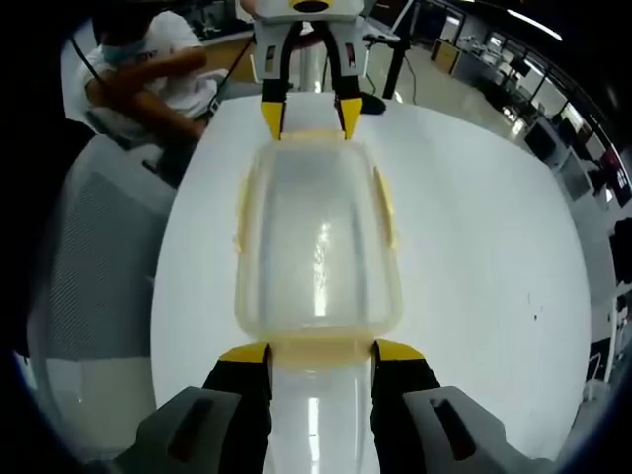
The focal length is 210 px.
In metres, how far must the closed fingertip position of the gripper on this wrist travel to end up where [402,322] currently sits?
0.111

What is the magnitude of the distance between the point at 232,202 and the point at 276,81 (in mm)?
158

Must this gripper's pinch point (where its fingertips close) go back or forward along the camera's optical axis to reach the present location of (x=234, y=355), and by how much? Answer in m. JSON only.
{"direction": "back", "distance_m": 0.042}

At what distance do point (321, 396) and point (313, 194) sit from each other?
0.200 meters

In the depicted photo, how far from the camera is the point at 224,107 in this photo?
341 millimetres

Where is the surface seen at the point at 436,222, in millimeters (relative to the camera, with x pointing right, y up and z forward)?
(159, 28, 253)

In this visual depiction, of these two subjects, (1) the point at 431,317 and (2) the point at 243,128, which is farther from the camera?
(2) the point at 243,128

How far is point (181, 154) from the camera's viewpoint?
1.549ft

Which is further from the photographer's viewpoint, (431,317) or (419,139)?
(419,139)

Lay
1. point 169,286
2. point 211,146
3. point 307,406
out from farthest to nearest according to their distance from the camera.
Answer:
point 211,146, point 169,286, point 307,406

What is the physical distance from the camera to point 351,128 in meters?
0.180

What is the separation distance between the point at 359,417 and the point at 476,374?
16.2 cm

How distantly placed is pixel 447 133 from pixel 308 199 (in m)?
0.385

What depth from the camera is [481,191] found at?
0.943ft

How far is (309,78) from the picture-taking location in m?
1.335

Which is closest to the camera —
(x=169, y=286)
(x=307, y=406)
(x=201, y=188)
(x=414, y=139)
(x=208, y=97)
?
(x=307, y=406)

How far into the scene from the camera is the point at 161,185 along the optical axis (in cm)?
23.7

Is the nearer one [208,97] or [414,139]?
[414,139]

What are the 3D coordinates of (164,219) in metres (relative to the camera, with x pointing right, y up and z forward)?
(-0.227, 0.035, 0.243)

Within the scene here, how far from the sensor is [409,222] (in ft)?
0.817

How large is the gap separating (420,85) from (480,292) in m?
3.100

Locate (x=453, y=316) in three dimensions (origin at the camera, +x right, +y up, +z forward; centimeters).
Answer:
(16.2, -8.8, 20.4)

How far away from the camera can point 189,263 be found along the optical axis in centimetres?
21.5

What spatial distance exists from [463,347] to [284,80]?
346mm

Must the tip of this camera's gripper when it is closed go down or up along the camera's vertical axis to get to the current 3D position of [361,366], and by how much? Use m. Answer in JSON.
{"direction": "down", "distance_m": 0.070}

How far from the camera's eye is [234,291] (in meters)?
0.206

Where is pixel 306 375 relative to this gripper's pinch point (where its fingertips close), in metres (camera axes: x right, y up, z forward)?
(-0.024, -0.076, 0.050)
